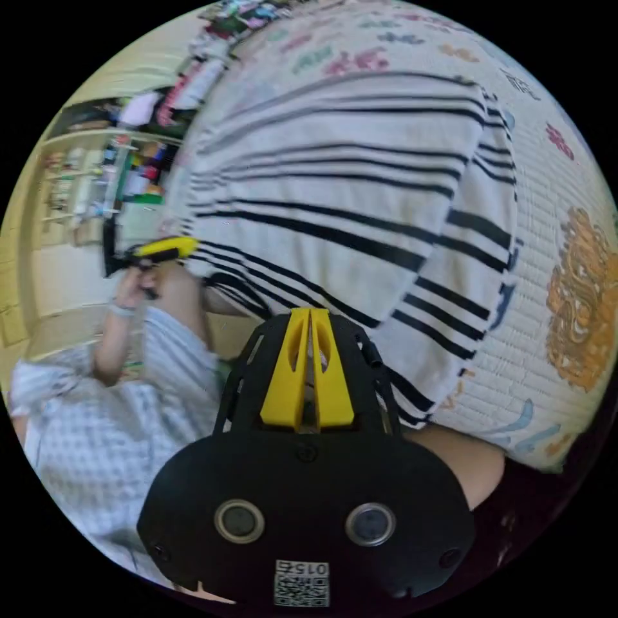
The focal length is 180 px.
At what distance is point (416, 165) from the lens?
0.08 metres

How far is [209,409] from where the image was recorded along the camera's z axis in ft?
0.81

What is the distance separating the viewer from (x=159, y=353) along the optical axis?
10.18 inches

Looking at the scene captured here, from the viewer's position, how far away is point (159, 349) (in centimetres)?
26.2

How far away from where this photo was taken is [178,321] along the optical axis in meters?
0.30
